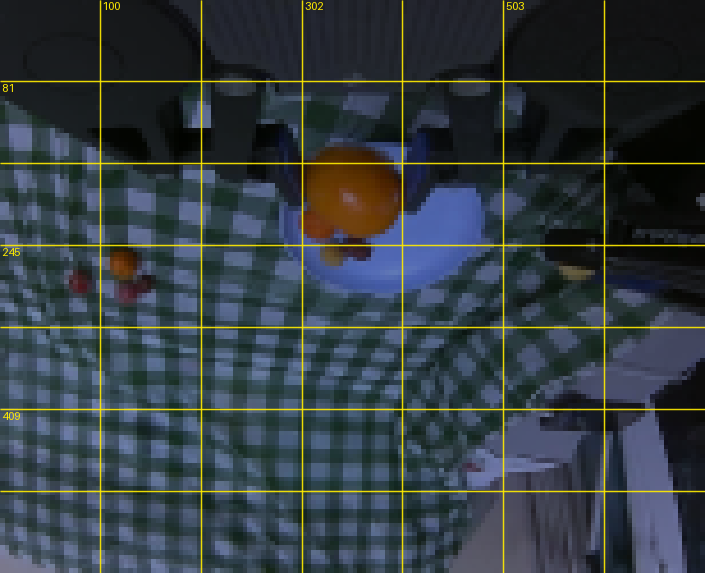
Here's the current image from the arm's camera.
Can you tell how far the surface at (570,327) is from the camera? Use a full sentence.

From the viewpoint of this photo, the surface at (570,327) is 40.0 centimeters away.

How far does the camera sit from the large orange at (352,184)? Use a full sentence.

The camera is separated from the large orange at (352,184) by 12.6 centimeters.

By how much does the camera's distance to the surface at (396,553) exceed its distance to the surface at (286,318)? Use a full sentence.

Measured from the camera, the surface at (396,553) sits behind the surface at (286,318) by 10.2 centimeters.

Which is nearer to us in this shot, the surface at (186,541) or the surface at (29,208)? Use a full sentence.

Of the surface at (186,541) and the surface at (29,208), the one in front from the camera's view is the surface at (29,208).

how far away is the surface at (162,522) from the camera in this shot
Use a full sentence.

The surface at (162,522) lies at roughly 55.4 centimeters from the camera.

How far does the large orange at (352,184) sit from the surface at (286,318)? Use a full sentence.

The segment joining the surface at (286,318) and the large orange at (352,184) has a length of 43.3 centimeters.

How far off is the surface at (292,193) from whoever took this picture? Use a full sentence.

The estimated depth of the surface at (292,193) from the camera is 12.2 centimeters.

